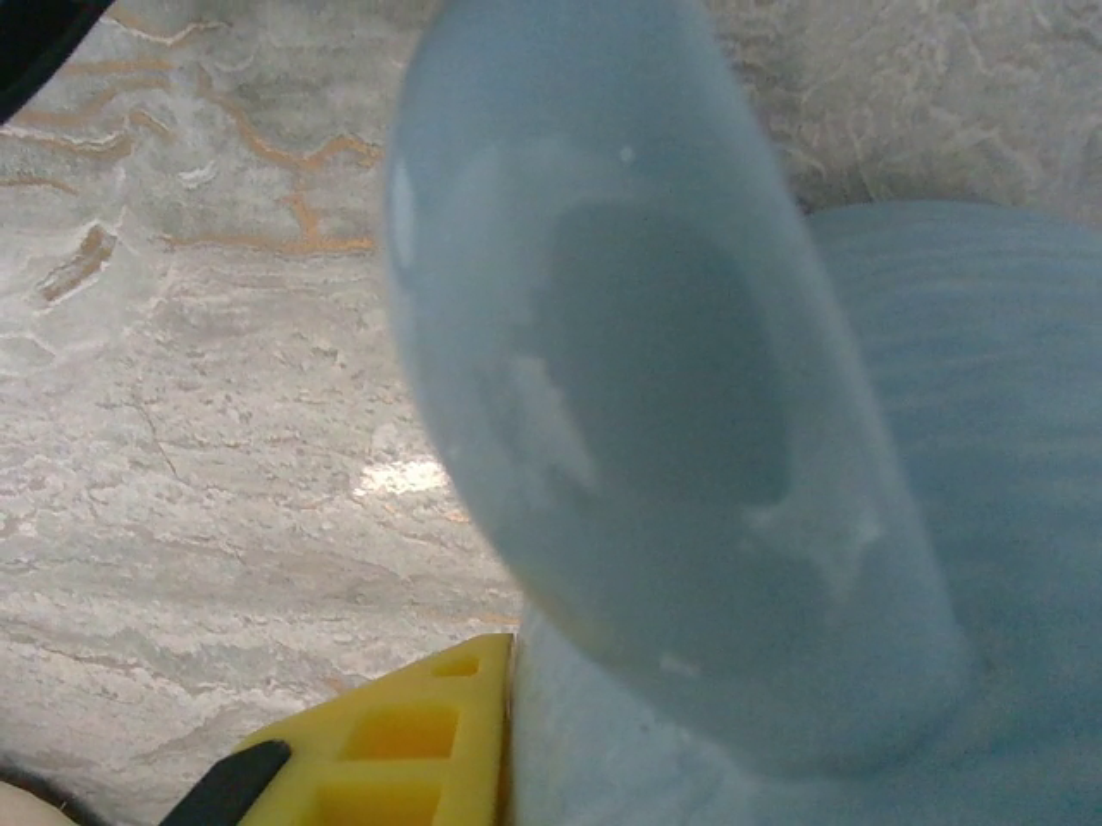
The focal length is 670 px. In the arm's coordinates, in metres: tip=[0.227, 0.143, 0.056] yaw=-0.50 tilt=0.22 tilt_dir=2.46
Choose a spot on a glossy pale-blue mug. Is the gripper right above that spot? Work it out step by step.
Glossy pale-blue mug: pixel (672, 413)
Where the gripper would land: (606, 504)
Gap right in the picture: about 0.013 m
Gap up in the picture: about 0.037 m
Picture right, in the arm's axes = (cos(yaw), sin(yaw)) = (cos(-0.50), sin(-0.50)) = (0.878, -0.479)
Picture up, in the arm's axes = (-sin(yaw), cos(yaw)) = (0.479, 0.878)
Move = gap right * picture right + gap up * picture up = 0.013 * (0.878, -0.479) + 0.037 * (0.479, 0.878) = (0.029, 0.026) m
New position = tip + move = (0.227, 0.143) + (0.029, 0.026) = (0.256, 0.169) m
Length of the move = sqrt(0.029^2 + 0.026^2) = 0.039 m
Lined up (within 0.02 m)? 0.039 >= 0.02, so no
